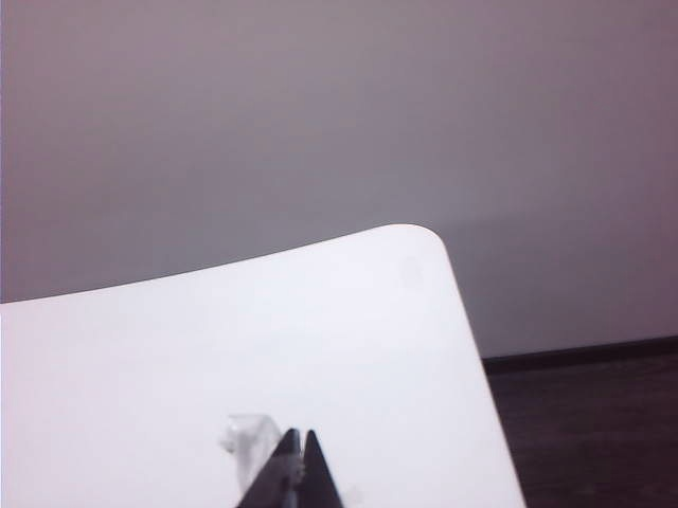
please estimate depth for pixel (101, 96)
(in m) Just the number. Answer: 0.710
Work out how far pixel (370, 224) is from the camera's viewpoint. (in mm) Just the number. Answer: 858
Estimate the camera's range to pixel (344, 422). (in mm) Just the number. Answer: 327
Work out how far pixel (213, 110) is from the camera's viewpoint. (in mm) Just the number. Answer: 725
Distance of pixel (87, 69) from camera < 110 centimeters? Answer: Yes.
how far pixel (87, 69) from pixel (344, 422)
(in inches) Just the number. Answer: 25.0
